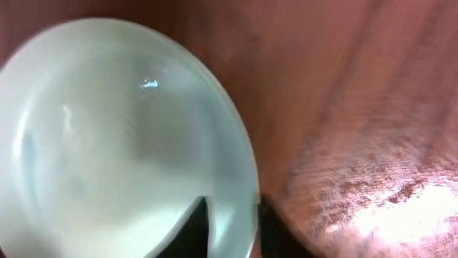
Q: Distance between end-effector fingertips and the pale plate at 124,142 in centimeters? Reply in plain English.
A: The pale plate is located 8.4 cm from the end effector's fingertips.
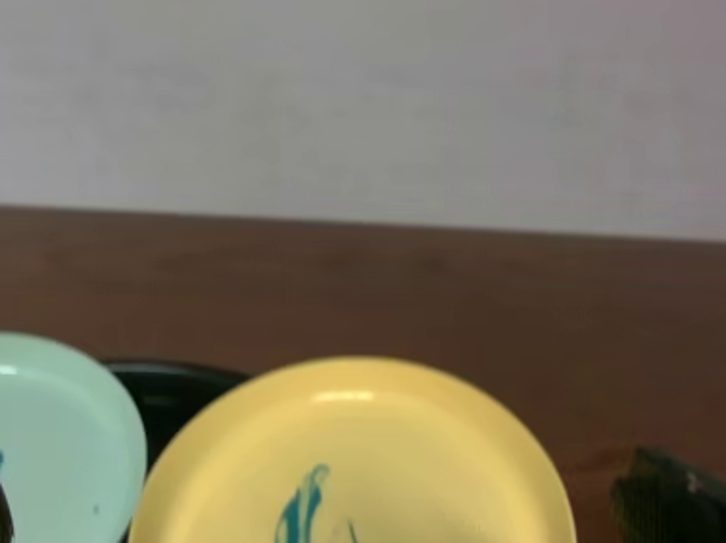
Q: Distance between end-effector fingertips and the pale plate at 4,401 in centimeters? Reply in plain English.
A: The pale plate at 4,401 is located 28.5 cm from the end effector's fingertips.
